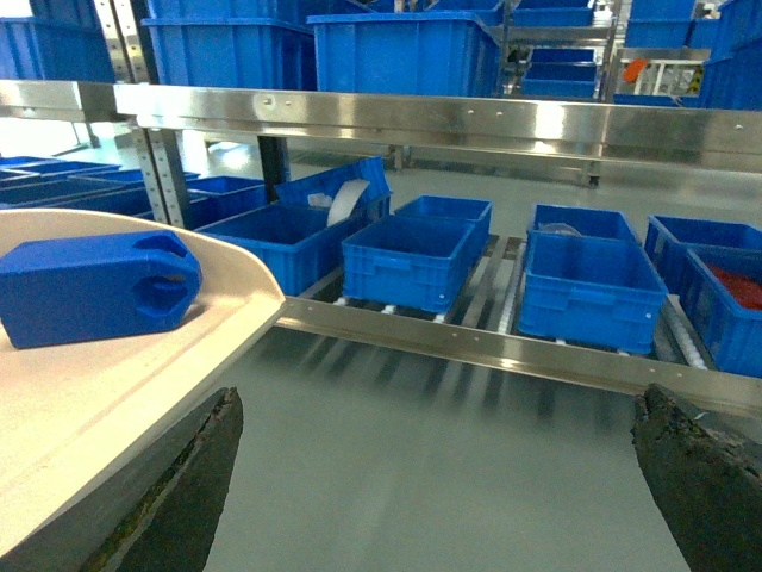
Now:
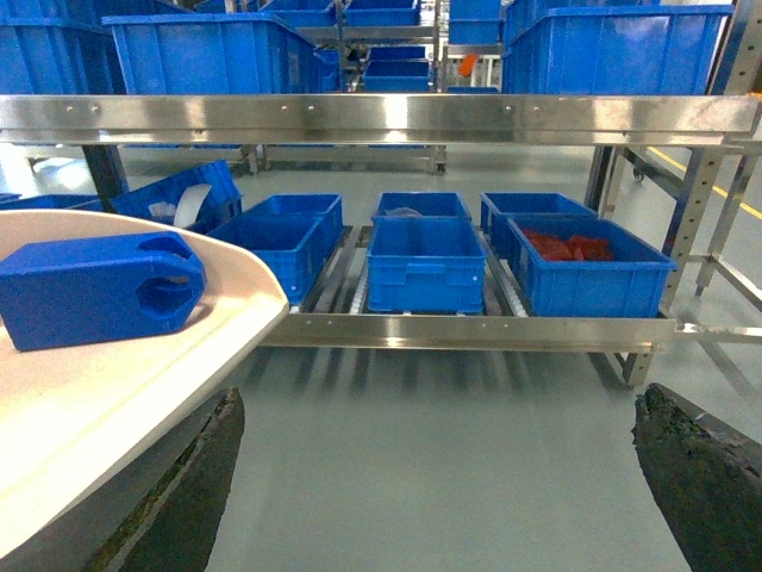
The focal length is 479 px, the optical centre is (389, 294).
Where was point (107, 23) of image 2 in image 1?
[311, 22]
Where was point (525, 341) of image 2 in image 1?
[703, 397]
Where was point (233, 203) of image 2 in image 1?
[383, 200]
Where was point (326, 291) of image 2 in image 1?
[474, 304]
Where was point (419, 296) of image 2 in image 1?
[578, 325]
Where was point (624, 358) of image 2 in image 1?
out of view
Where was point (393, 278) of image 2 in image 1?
[553, 302]
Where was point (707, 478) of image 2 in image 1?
on the gripper
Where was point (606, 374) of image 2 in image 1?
out of view
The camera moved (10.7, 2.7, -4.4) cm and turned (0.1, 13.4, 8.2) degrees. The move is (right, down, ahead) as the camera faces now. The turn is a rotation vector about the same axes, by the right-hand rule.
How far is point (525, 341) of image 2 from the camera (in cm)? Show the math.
Same point in image 1: (703, 397)
Lens distortion: small
With the camera's turn undone = (703, 397) rotated by (-0.1, -13.4, -8.2) degrees = (572, 353)
Shift in x = 572 - 525 = 47 px
Pixels from centre = 572 - 389 = 183 px
Depth = (focal length × move right - pixels from centre × move ahead) / shift = (479 × 10.7 - 183 × (-4.4)) / 47 = (5125.3 - (-805.2)) / 47 = 5930.5 / 47 = 126.2 cm
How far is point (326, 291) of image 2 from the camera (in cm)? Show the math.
Same point in image 1: (474, 304)
Lens distortion: small
With the camera's turn undone = (474, 304) rotated by (-0.1, -13.4, -8.2) degrees = (362, 301)
Shift in x = 362 - 326 = 36 px
Pixels from centre = 362 - 389 = -27 px
Depth = (focal length × move right - pixels from centre × move ahead) / shift = (479 × 10.7 - (-27) × (-4.4)) / 36 = (5125.3 - 118.8) / 36 = 5006.5 / 36 = 139.1 cm
